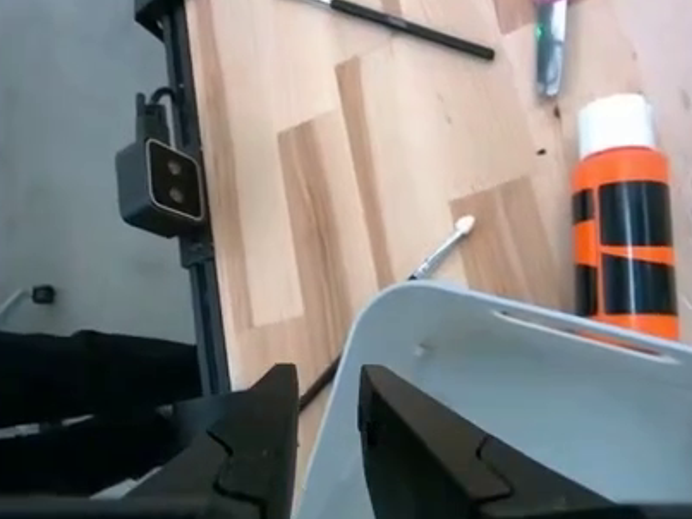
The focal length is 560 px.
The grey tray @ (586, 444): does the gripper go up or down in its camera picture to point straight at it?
down
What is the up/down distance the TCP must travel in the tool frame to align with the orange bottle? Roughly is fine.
up: 14 millimetres
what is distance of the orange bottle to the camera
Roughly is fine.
about 208 millimetres
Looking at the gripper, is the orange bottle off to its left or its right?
right
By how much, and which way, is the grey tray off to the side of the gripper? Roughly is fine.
right: 116 millimetres
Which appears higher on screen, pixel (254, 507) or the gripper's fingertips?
the gripper's fingertips
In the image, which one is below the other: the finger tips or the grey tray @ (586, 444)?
the grey tray @ (586, 444)
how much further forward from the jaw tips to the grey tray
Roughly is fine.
about 96 millimetres
